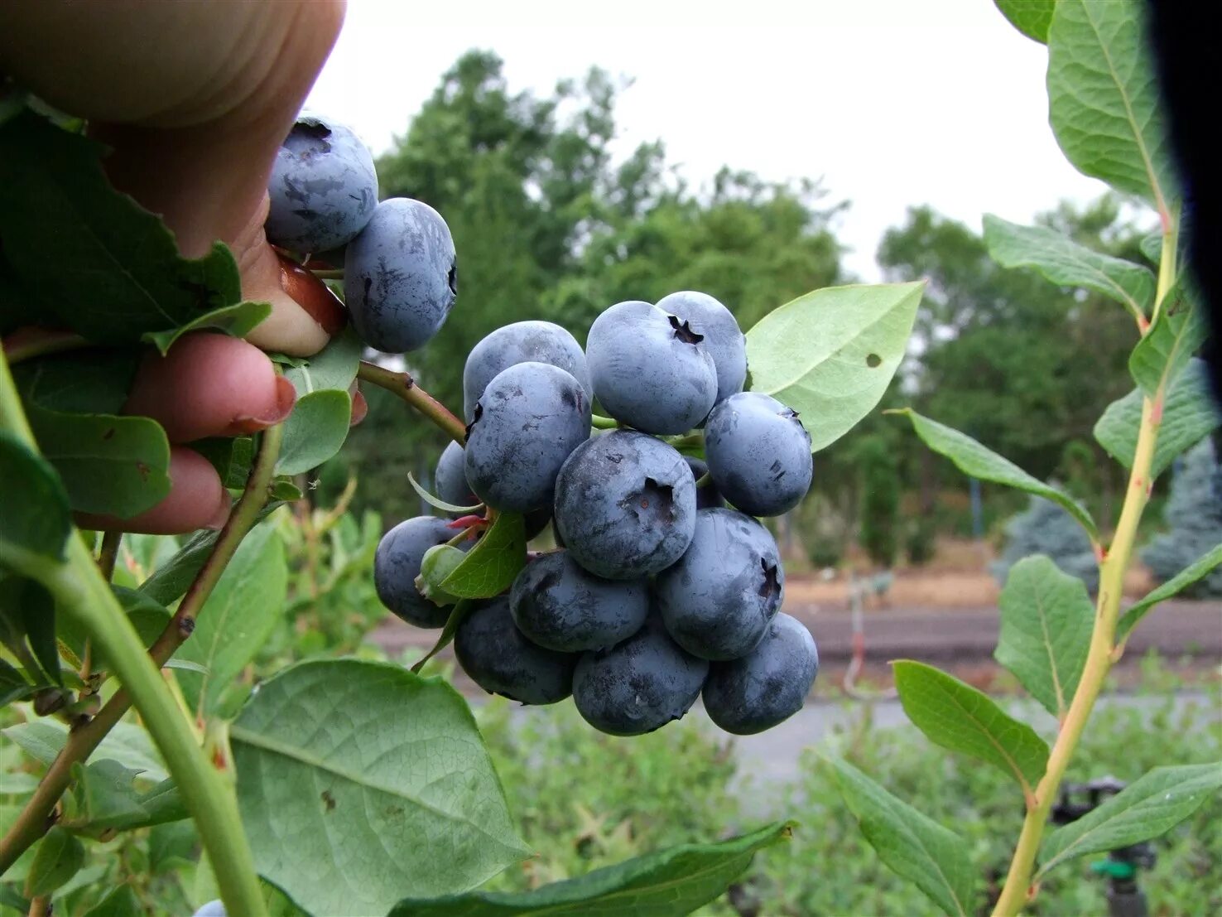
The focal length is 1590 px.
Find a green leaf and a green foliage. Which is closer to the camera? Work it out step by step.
Green leaf: at (991, 465), depth: about 27.4 cm
Green foliage: at (832, 354), depth: about 20.5 cm
Compare the depths: 20.5 < 27.4
Closer: green foliage
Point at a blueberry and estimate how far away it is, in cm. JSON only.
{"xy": [524, 436], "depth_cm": 17.2}
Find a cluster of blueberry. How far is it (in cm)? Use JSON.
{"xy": [598, 493], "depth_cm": 17.0}
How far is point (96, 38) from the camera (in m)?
0.150
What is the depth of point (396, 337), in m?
0.179
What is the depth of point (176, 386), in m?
0.163
